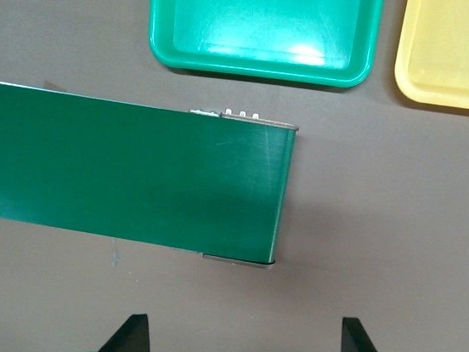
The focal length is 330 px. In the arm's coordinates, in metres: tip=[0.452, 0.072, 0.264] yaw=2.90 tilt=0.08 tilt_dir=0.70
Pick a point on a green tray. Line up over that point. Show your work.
Green tray: pixel (315, 42)
Where the gripper would land: (267, 226)
Offset right in the image ≈ 0.056 m
Offset up in the image ≈ 0.205 m
Image right, in the arm's axes = (cos(yaw), sin(yaw)) = (cos(2.90), sin(2.90)) = (-0.971, 0.239)
Image up, in the arm's axes = (-sin(yaw), cos(yaw)) = (-0.239, -0.971)
Move = offset right · image right + offset up · image up = 0.056 · (-0.971, 0.239) + 0.205 · (-0.239, -0.971) = (-0.103, -0.186) m
Target = tip + move = (0.452, 0.072) + (-0.103, -0.186) = (0.349, -0.114) m
Length of the move = √((-0.103)² + (-0.186)²) = 0.213 m
Lined up before the move (within 0.02 m)? 0.213 ≥ 0.02, so no
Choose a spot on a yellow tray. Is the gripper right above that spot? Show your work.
Yellow tray: pixel (468, 53)
Where the gripper would land: (267, 226)
Offset right in the image ≈ 0.231 m
Offset up in the image ≈ 0.191 m
Image right, in the arm's axes = (cos(yaw), sin(yaw)) = (cos(2.90), sin(2.90)) = (-0.971, 0.239)
Image up, in the arm's axes = (-sin(yaw), cos(yaw)) = (-0.239, -0.971)
Move = offset right · image right + offset up · image up = 0.231 · (-0.971, 0.239) + 0.191 · (-0.239, -0.971) = (-0.270, -0.130) m
Target = tip + move = (0.452, 0.072) + (-0.270, -0.130) = (0.182, -0.058) m
Length of the move = √((-0.270)² + (-0.130)²) = 0.300 m
Lined up (within 0.02 m)? 0.300 ≥ 0.02, so no
